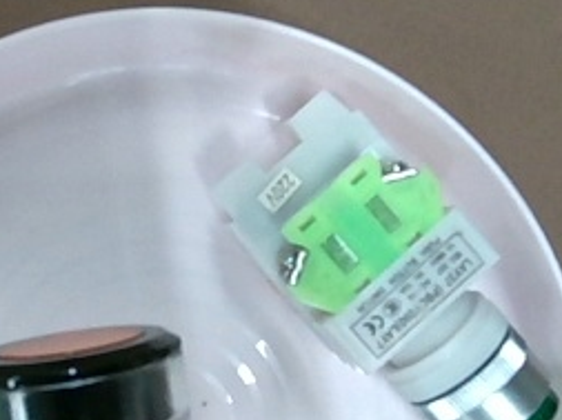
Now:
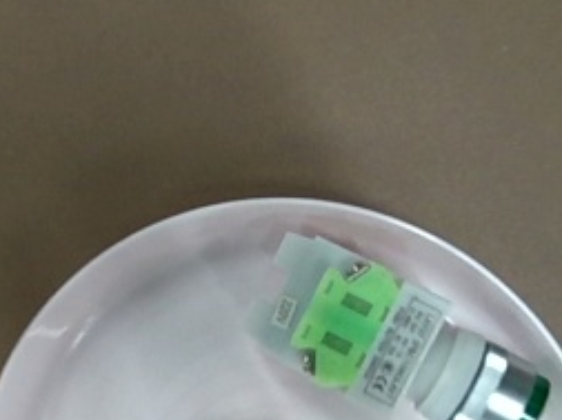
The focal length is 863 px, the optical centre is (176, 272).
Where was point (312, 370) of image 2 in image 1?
[291, 276]
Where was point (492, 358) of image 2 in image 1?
[509, 348]
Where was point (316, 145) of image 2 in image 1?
[381, 5]
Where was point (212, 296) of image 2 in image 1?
[178, 141]
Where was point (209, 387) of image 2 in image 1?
[128, 257]
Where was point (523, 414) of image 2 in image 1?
out of view
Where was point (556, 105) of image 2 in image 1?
out of view
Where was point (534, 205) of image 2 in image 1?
out of view
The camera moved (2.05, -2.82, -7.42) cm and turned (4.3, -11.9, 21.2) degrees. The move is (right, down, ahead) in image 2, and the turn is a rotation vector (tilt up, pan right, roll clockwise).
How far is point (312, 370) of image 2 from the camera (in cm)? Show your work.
In image 1: (291, 276)
Lens distortion: small
With the camera's turn undone = (291, 276) rotated by (-4.3, 11.9, -21.2) degrees = (483, 263)
Shift in x = 483 - 312 = 171 px
Pixels from centre = 483 - 176 = 307 px
Depth = (focal length · move right - pixels from centre · move ahead) / shift = (863 · 2.05 - 307 · (-7.42)) / 171 = (1769.15 - (-2277.94)) / 171 = 4047.09 / 171 = 23.7 cm
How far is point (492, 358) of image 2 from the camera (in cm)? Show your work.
In image 1: (509, 348)
Lens distortion: small
With the camera's turn undone = (509, 348) rotated by (-4.3, 11.9, -21.2) degrees = (753, 248)
Shift in x = 753 - 492 = 261 px
Pixels from centre = 753 - 176 = 577 px
Depth = (focal length · move right - pixels from centre · move ahead) / shift = (863 · 2.05 - 577 · (-7.42)) / 261 = (1769.15 - (-4281.34)) / 261 = 6050.49 / 261 = 23.2 cm
